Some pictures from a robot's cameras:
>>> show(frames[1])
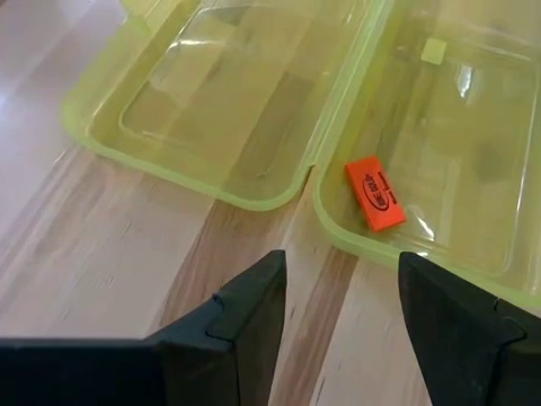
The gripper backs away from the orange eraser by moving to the left.
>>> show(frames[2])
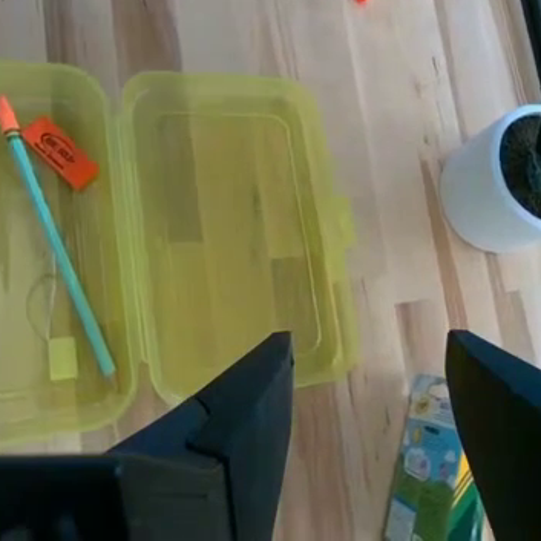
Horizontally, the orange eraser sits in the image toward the left.
